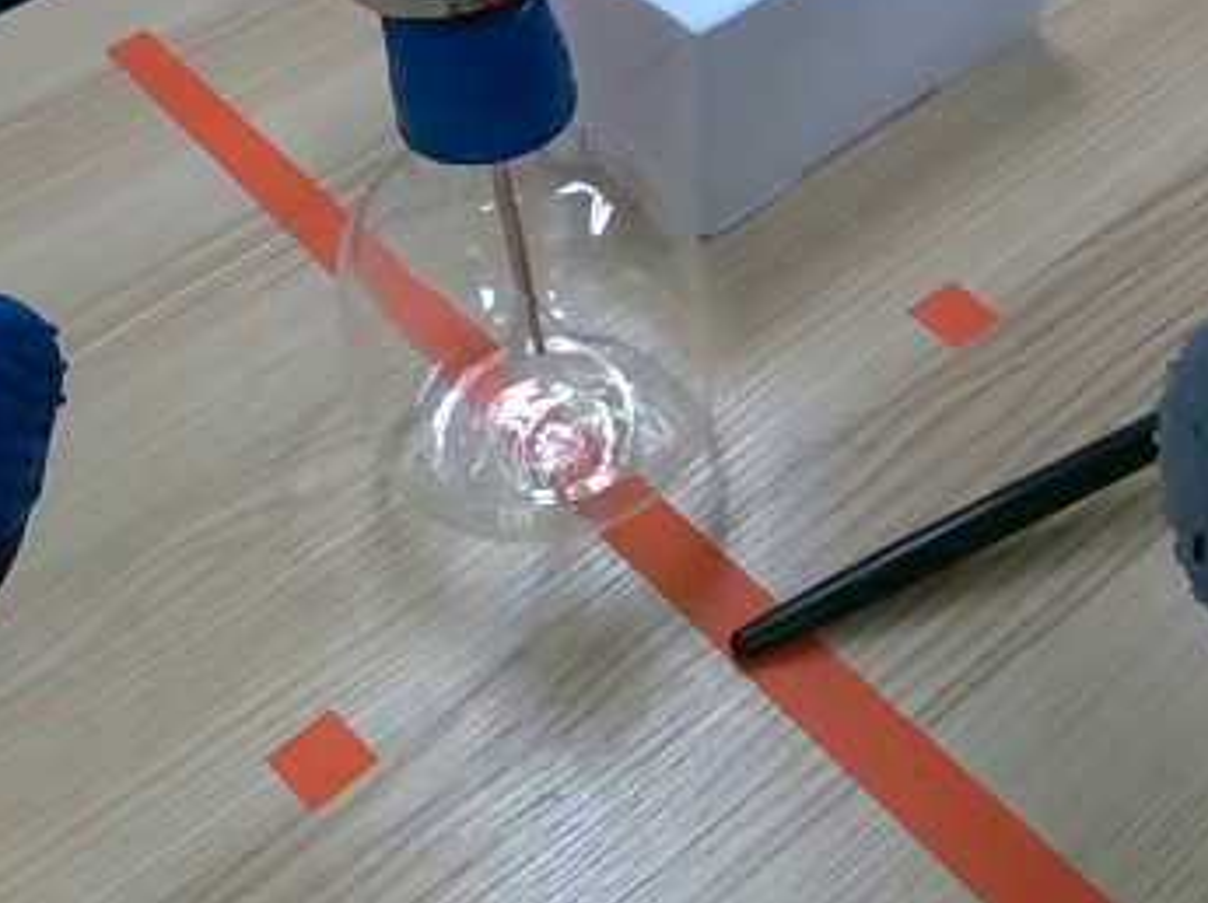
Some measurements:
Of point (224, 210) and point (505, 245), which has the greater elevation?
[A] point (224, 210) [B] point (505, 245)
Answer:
B
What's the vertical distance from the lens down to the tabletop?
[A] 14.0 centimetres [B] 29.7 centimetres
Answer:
B
